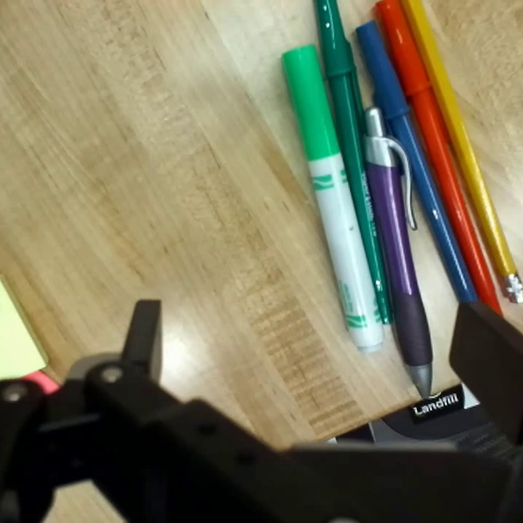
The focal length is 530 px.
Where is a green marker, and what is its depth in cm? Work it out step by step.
Pixel: (301, 62)
Edges: (298, 47), (370, 350)
Apparent span = √((370 - 298)² + (350 - 47)²) = 311 px
Actual span ≈ 13.7 cm
Depth = focal length × actual span / apparent span = 530 × 13.7 / 311 = 23.3 cm
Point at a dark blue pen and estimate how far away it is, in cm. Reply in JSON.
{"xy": [388, 93], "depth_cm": 21.9}
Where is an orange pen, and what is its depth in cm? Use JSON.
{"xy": [404, 55], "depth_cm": 21.5}
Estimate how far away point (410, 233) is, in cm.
24.4
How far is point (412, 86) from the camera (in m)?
0.218
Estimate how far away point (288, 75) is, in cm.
22.2
